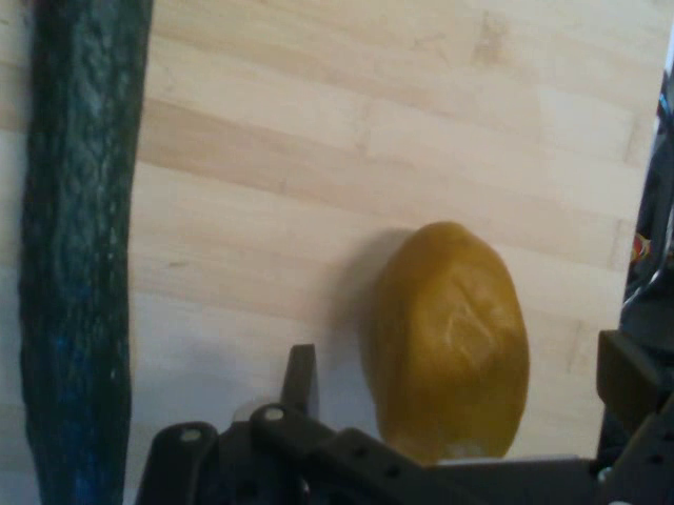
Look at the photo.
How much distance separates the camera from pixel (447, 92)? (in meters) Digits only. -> 0.255
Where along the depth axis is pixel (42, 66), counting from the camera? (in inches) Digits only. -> 7.9
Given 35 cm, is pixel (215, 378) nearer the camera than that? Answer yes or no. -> yes
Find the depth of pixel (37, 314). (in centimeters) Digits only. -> 20.2
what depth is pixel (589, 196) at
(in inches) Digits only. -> 10.7
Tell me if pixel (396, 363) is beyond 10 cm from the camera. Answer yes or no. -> yes
